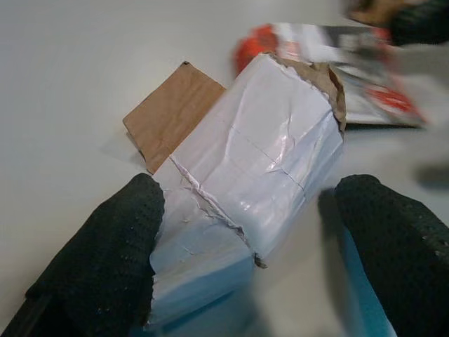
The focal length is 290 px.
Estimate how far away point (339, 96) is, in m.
0.106
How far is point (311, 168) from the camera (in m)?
0.095
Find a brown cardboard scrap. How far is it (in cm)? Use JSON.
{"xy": [161, 122], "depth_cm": 12.3}
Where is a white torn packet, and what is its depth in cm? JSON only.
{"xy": [237, 182], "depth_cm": 8.7}
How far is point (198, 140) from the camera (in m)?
0.097
